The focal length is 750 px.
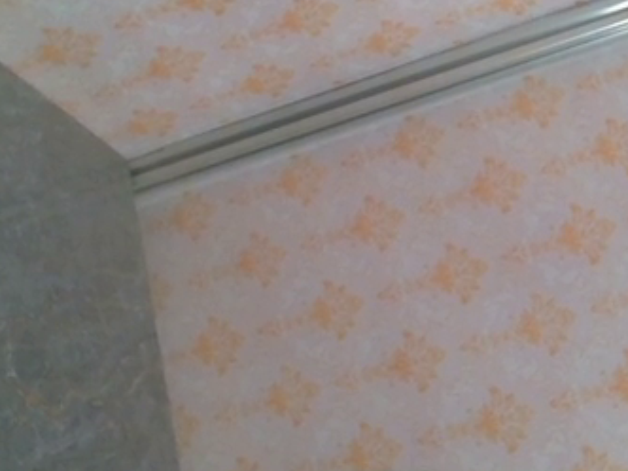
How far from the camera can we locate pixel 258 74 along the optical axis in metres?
0.71

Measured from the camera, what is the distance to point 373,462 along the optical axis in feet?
2.20

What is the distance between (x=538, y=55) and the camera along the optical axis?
2.371 feet

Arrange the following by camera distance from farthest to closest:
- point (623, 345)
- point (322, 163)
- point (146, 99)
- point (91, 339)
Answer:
point (322, 163)
point (146, 99)
point (623, 345)
point (91, 339)

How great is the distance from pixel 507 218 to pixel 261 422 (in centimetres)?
30.5

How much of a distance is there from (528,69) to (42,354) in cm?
52.0

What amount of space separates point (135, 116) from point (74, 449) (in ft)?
1.11

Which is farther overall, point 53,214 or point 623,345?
point 623,345

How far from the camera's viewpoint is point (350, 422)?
2.253 feet

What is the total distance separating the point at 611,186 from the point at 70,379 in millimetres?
500

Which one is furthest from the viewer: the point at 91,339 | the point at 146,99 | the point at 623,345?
the point at 146,99

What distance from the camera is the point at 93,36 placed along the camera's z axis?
607 mm

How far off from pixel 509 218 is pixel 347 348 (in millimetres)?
199

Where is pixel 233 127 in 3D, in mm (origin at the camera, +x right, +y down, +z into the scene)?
(-82, -110, 774)

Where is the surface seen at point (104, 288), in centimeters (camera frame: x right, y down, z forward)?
(-17.3, 4.4, 62.5)

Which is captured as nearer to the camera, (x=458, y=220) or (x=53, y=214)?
(x=53, y=214)

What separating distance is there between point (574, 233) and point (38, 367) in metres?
0.47

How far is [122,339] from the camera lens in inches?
24.50

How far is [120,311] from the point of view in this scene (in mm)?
639

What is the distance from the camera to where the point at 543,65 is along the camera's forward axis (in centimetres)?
73.5

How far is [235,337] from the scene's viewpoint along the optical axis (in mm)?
741

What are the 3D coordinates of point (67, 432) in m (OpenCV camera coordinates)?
(-0.166, 0.133, 0.504)
